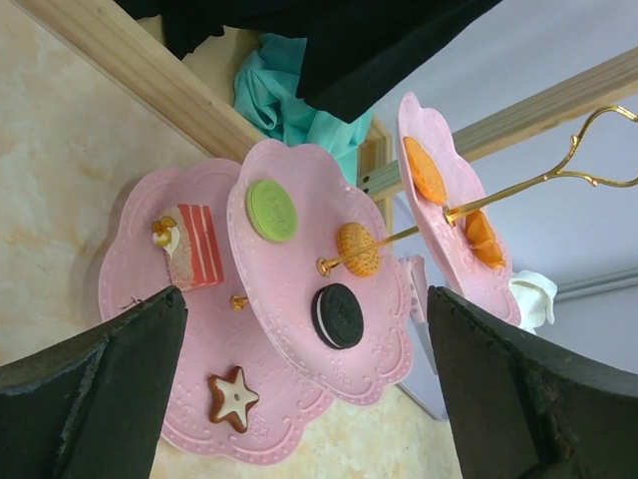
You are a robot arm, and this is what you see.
Find the depth of pixel column 328, row 446.
42.0 cm
Find the depth of pixel column 245, row 238.
26.9 cm
Find the depth of pixel column 421, row 160.
24.2 cm
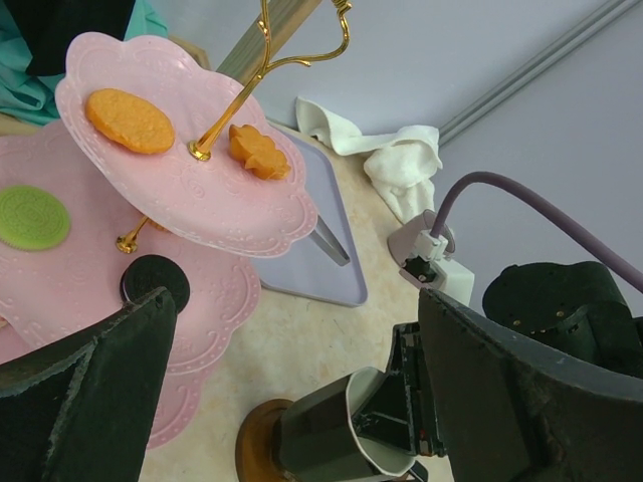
Find the depth of pixel column 291, row 21.
44.3 cm
Find the depth of pixel column 334, row 348.
55.4 cm
Find the depth of pixel column 201, row 268.
32.7 cm
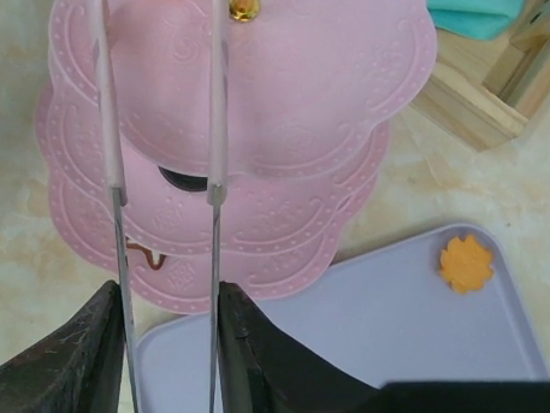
Find the depth of pixel column 527, row 205.
46.5 cm
Find the depth of pixel column 3, row 107.
38.8 cm
Find the depth of pixel column 502, row 169.
46.5 cm
